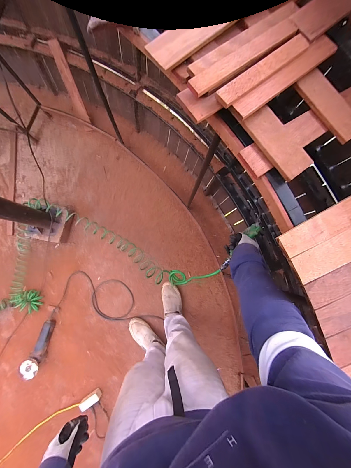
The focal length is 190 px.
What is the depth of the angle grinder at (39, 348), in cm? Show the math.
Edge pixels: (53, 319), (23, 379)
True size ≈ 36.9 cm
Apparent size = sqrt((53 - 23)^2 + (379 - 319)^2) = 67 px
Depth = focal length * true size / apparent size = 190 * 36.9 / 67 = 104.6 cm
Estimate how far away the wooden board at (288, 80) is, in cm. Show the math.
Edge pixels: (237, 113), (331, 41)
True size ≈ 22.7 cm
Apparent size = sqrt((331 - 237)^2 + (113 - 41)^2) = 118 px
Depth = focal length * true size / apparent size = 190 * 22.7 / 118 = 36.6 cm
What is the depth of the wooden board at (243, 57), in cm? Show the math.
Edge pixels: (192, 91), (295, 24)
True size ≈ 22.8 cm
Apparent size = sqrt((295 - 192)^2 + (91 - 24)^2) = 123 px
Depth = focal length * true size / apparent size = 190 * 22.8 / 123 = 35.2 cm
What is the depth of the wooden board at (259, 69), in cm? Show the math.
Edge pixels: (220, 101), (306, 39)
True size ≈ 19.7 cm
Apparent size = sqrt((306 - 220)^2 + (101 - 39)^2) = 106 px
Depth = focal length * true size / apparent size = 190 * 19.7 / 106 = 35.3 cm
